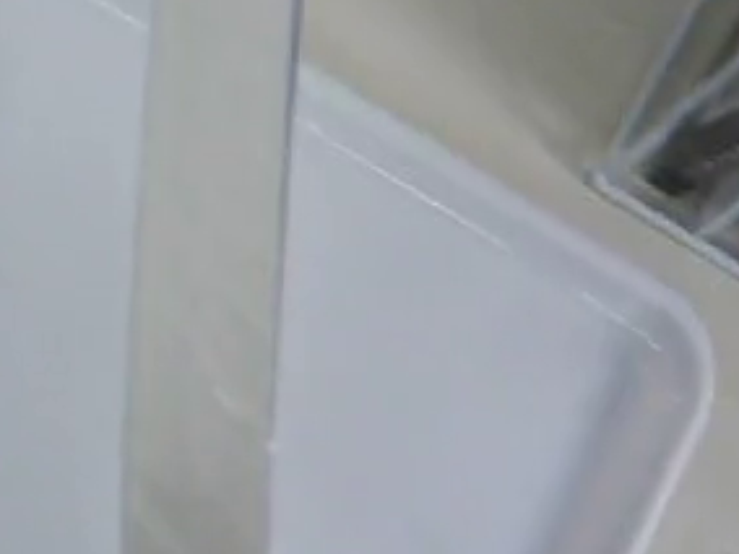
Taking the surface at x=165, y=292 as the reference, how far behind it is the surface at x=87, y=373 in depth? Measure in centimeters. about 24.9 centimetres
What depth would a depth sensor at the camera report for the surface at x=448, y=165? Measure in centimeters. about 38.5 centimetres
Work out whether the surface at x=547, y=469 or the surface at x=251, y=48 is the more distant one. the surface at x=547, y=469
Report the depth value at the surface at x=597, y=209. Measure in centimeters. about 40.1 centimetres
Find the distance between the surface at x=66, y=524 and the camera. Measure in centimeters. about 33.1 centimetres
